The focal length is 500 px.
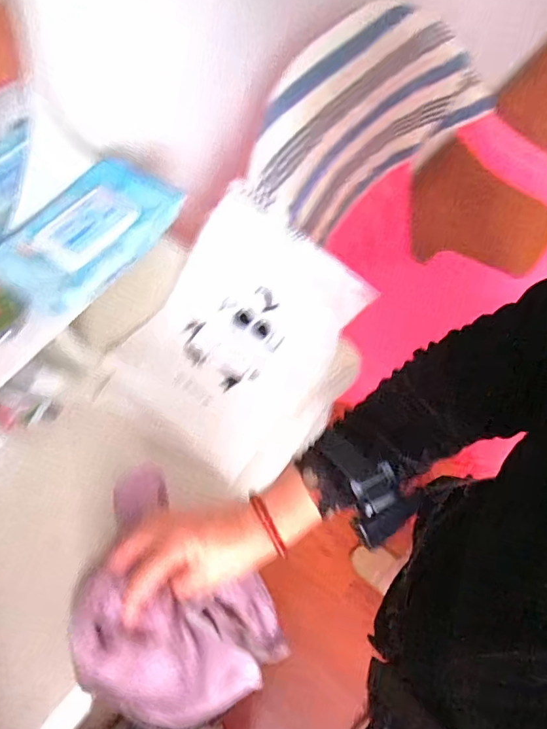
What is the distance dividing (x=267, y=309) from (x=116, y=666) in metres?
0.417

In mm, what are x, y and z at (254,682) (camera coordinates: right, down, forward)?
(-20, 327, 495)

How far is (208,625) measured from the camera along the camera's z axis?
1.350 ft

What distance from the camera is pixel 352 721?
111.6 centimetres

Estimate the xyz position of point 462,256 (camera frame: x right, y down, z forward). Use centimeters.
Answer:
(42.8, -24.4, 113.0)

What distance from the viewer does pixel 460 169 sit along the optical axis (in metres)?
0.976

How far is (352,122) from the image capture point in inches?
31.62

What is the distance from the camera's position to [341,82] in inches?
29.31

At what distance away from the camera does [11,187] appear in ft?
1.862

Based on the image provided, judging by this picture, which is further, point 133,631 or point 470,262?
point 470,262

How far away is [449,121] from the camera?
0.944 meters

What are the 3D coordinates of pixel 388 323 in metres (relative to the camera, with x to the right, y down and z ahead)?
(0.293, -0.102, 1.263)

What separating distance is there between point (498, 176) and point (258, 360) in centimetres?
64.5

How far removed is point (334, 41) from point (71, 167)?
0.444 m

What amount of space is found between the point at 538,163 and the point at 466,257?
0.856 ft

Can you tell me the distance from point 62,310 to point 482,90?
845 millimetres

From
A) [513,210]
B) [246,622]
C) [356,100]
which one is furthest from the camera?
[513,210]

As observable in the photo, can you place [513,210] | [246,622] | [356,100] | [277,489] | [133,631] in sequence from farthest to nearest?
[513,210]
[356,100]
[277,489]
[246,622]
[133,631]

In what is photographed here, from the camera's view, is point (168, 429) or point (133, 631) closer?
point (133, 631)

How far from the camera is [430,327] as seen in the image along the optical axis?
125.6cm

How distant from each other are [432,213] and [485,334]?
2.513 ft

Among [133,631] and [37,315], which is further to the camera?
[37,315]

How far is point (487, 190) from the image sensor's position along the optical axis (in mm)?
988
